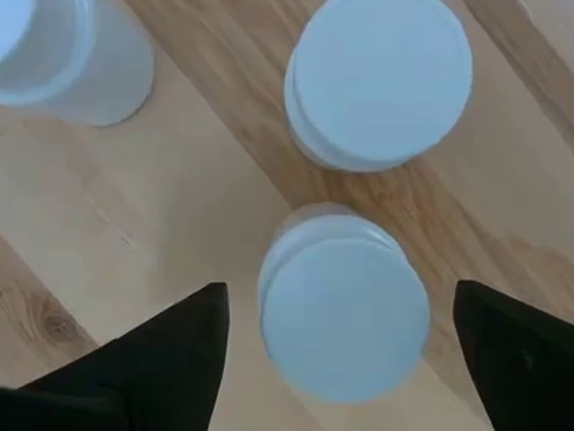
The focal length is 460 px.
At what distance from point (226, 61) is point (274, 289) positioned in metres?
0.10

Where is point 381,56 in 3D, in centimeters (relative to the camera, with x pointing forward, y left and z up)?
(8.8, -1.8, 3.1)

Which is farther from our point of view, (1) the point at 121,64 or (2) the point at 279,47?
(2) the point at 279,47

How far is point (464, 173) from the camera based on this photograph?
0.16m

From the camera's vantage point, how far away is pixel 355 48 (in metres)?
0.09

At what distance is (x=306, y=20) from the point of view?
0.512ft

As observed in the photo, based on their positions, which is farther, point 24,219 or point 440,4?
point 24,219

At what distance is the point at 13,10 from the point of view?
9.0cm

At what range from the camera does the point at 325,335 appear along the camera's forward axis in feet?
0.31

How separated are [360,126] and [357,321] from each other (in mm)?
39

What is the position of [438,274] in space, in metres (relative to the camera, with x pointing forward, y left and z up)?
(0.163, -0.055, -0.021)

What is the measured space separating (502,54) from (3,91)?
15.0 cm

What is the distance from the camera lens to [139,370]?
0.07 meters

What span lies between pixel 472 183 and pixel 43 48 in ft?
0.44

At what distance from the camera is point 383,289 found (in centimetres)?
9.2

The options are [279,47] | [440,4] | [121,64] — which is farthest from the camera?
[279,47]

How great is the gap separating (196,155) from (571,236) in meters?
0.14

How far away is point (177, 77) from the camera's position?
159mm

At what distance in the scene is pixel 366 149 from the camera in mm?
90

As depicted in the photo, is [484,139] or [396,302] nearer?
[396,302]

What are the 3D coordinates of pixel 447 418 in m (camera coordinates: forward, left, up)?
(0.168, -0.060, -0.076)

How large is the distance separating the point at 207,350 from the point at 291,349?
17mm

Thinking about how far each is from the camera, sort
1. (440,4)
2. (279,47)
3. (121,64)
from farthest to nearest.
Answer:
(279,47), (121,64), (440,4)
